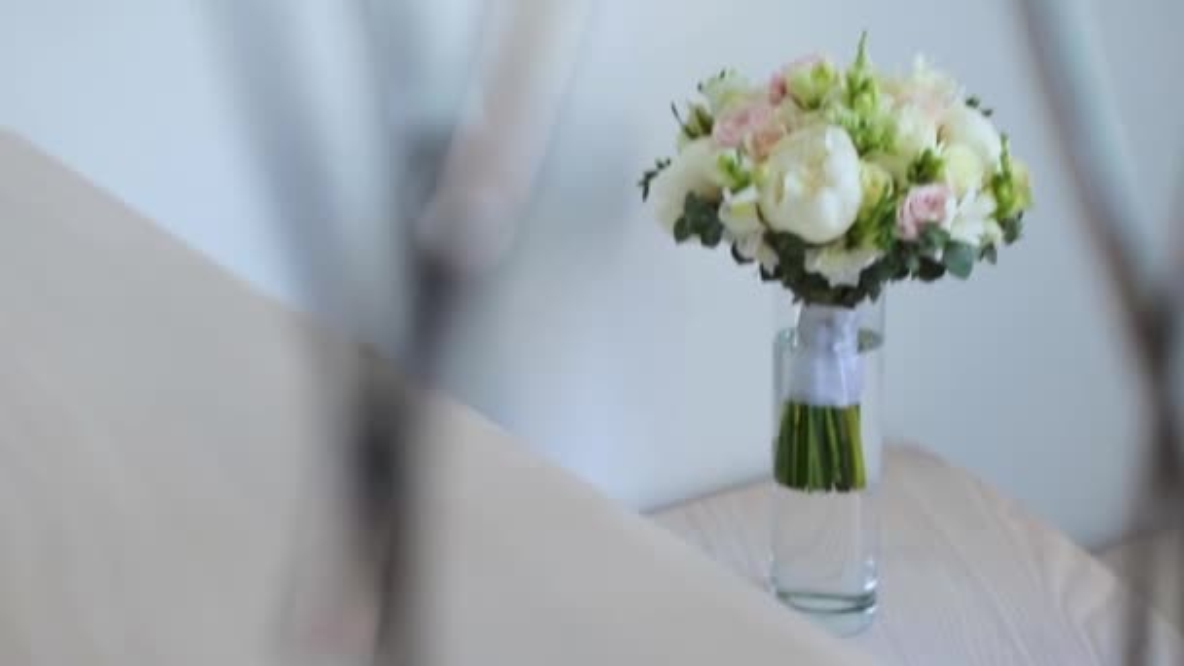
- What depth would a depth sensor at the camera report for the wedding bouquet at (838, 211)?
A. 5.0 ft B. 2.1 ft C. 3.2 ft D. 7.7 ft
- A
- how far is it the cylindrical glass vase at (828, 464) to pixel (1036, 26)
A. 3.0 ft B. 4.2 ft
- A
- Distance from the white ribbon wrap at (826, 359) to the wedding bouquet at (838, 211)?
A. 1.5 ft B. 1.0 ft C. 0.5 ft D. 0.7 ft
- C
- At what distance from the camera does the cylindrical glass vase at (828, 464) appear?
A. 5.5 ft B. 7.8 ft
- A
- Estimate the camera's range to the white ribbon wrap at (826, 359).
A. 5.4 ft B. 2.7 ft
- A
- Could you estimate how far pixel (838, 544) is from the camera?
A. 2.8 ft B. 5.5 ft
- B
